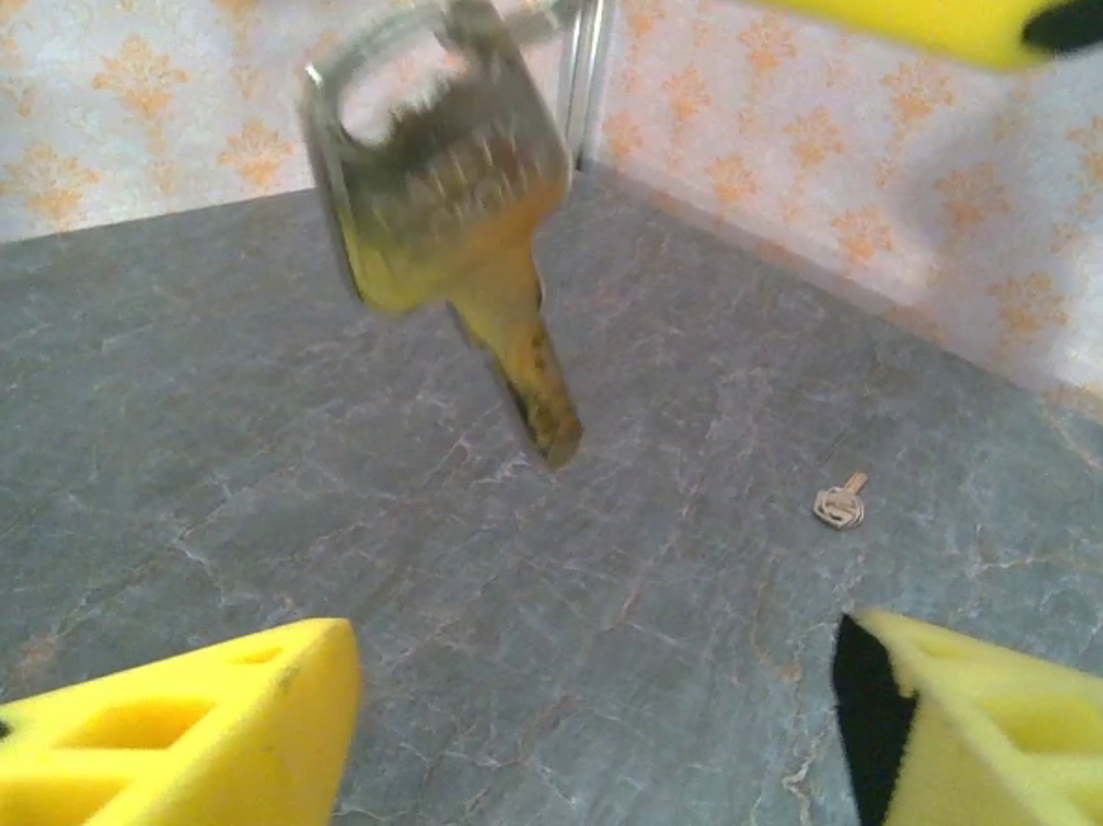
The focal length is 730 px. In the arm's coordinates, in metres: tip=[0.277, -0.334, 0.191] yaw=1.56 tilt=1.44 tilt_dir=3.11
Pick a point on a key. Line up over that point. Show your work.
Key: pixel (439, 205)
Spot straight below the gripper: (594, 652)
Offset right in the picture ≈ -0.023 m
Offset up in the picture ≈ 0.004 m
Picture right, in the arm's axes = (cos(yaw), sin(yaw)) = (cos(1.56), sin(1.56)) = (0.011, 1.000)
Picture up, in the arm's axes = (-sin(yaw), cos(yaw)) = (-1.000, 0.011)
Move = offset right × picture right + offset up × picture up = -0.023 × (0.011, 1.000) + 0.004 × (-1.000, 0.011) = (-0.004, -0.023) m
Target = tip + move = (0.277, -0.334) + (-0.004, -0.023) = (0.273, -0.357) m
Distance to move = √((-0.004)² + (-0.023)²) = 0.023 m
Already lined up (within 0.02 m)? 0.023 ≥ 0.02, so no
